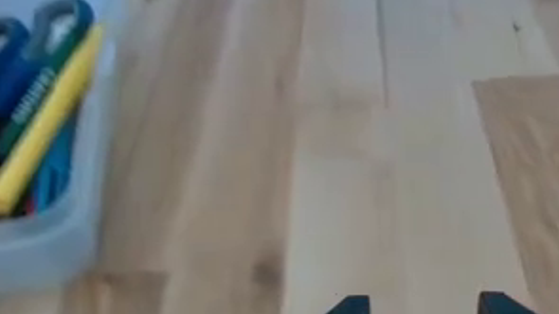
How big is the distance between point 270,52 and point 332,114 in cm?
6.9

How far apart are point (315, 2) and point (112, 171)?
0.17 m

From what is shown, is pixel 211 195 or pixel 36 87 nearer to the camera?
pixel 211 195

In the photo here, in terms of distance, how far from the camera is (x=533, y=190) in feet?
0.79

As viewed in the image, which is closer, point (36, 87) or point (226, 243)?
point (226, 243)

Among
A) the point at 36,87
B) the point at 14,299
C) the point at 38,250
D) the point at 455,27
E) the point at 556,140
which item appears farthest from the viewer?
the point at 455,27

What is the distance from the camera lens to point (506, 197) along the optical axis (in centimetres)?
23.9

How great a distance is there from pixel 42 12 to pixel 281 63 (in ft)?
0.44

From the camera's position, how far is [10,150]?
0.897 feet

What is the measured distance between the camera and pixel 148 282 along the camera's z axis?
0.762 feet

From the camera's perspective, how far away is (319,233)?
0.785 feet

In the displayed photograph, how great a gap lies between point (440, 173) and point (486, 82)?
7.2 centimetres

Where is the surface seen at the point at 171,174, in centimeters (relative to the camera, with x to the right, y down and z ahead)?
(-4.6, 0.8, 27.9)

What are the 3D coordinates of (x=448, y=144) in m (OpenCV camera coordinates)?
(0.076, -0.006, 0.269)

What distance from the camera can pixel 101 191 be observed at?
26.3 cm

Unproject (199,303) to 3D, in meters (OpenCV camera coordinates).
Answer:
(-0.028, 0.053, 0.221)

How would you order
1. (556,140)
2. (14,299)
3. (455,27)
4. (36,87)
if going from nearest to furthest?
(14,299) → (556,140) → (36,87) → (455,27)

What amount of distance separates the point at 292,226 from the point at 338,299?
4.1cm

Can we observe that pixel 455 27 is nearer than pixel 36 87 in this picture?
No

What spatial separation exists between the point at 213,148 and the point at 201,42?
0.325ft

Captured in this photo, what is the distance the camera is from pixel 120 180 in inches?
11.04

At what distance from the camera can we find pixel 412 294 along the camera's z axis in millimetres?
210

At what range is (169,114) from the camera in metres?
0.32
